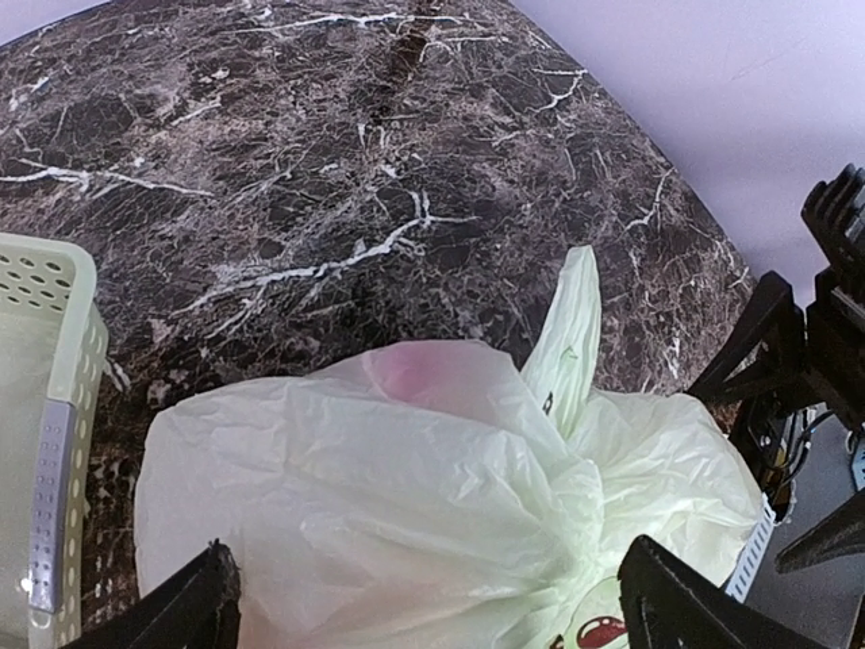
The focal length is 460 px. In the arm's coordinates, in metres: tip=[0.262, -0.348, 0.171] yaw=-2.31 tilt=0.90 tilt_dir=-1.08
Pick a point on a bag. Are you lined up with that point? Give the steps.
Bag: pixel (398, 496)
Where the gripper would land, going straight down: (397, 563)
Offset right in the image ≈ 0.002 m
Offset up in the image ≈ 0.019 m
Image right, in the arm's axes = (cos(yaw), sin(yaw)) = (cos(-2.31), sin(-2.31)) = (-0.674, -0.739)
Image up, in the arm's axes = (-sin(yaw), cos(yaw)) = (0.739, -0.674)
Move = offset right · image right + offset up · image up = 0.002 · (-0.674, -0.739) + 0.019 · (0.739, -0.674) = (0.013, -0.014) m
Target = tip + move = (0.262, -0.348) + (0.013, -0.014) = (0.275, -0.362) m
Length of the move = √(0.013² + (-0.014)²) = 0.019 m
Lined up (within 0.02 m)? 0.019 < 0.02, so yes
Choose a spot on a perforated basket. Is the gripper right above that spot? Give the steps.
Perforated basket: pixel (46, 276)
Where the gripper would land, going straight down: (397, 563)
Offset right in the image ≈ -0.147 m
Offset up in the image ≈ 0.102 m
Image right, in the arm's axes = (cos(yaw), sin(yaw)) = (cos(-2.31), sin(-2.31)) = (-0.674, -0.739)
Image up, in the arm's axes = (-sin(yaw), cos(yaw)) = (0.739, -0.674)
Move = offset right · image right + offset up · image up = -0.147 · (-0.674, -0.739) + 0.102 · (0.739, -0.674) = (0.174, 0.040) m
Target = tip + move = (0.262, -0.348) + (0.174, 0.040) = (0.436, -0.308) m
Length of the move = √(0.174² + 0.040²) = 0.179 m
Lined up (within 0.02 m)? 0.179 ≥ 0.02, so no
